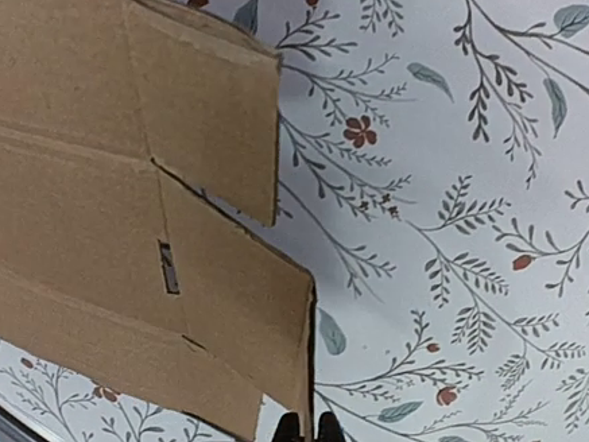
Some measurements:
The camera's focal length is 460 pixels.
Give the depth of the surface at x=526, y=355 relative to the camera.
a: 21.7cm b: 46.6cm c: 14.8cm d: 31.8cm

a

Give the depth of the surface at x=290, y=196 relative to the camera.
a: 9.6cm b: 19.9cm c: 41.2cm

b

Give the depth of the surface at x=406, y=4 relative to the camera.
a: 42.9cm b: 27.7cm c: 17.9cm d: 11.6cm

c

